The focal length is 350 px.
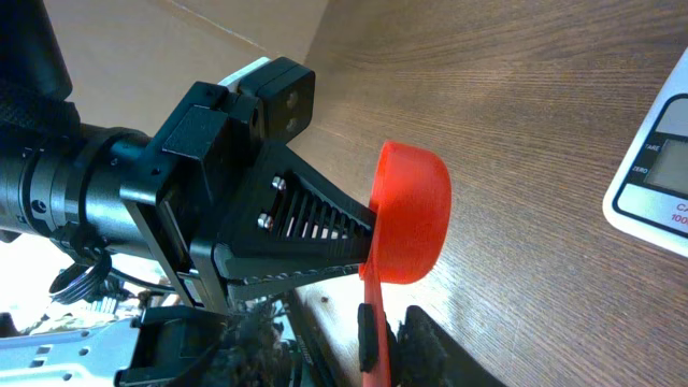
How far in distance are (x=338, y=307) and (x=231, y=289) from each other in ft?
0.781

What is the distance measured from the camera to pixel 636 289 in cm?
16.0

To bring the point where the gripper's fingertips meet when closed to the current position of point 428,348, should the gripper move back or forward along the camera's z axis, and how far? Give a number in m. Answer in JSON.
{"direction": "back", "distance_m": 0.027}

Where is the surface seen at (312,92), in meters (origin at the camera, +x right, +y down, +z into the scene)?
(-0.018, -0.062, 0.218)

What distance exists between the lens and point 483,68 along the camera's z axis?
0.293m

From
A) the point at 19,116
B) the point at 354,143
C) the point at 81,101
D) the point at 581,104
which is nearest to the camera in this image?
the point at 19,116

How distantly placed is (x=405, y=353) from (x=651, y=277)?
141 mm

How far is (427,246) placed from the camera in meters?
0.139

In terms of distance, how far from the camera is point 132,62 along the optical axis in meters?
0.698

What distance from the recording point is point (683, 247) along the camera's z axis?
140 mm

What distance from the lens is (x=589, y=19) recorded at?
22.2cm

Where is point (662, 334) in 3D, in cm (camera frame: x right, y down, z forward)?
(13.8, 6.1, 14.8)

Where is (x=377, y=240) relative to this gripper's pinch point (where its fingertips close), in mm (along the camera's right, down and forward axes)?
(15, -16, 46)

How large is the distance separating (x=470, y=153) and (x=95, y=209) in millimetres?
247

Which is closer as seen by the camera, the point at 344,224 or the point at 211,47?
the point at 344,224

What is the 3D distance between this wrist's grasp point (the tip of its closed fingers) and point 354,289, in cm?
26.8

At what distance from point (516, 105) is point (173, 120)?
0.228 metres

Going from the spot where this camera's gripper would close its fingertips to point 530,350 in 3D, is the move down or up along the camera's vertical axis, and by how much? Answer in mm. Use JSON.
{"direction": "down", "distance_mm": 52}

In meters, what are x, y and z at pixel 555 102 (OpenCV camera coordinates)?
(0.139, -0.059, 0.225)

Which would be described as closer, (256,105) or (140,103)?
(256,105)

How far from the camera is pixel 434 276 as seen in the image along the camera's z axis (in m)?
0.268

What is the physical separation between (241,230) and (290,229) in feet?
0.087

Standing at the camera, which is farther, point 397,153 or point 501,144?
point 501,144

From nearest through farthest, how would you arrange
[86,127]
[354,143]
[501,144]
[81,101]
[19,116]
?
[19,116] → [86,127] → [501,144] → [354,143] → [81,101]

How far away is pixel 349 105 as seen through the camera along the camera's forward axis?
1.662 feet

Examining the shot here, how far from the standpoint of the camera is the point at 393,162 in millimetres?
146

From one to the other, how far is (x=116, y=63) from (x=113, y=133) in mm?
682
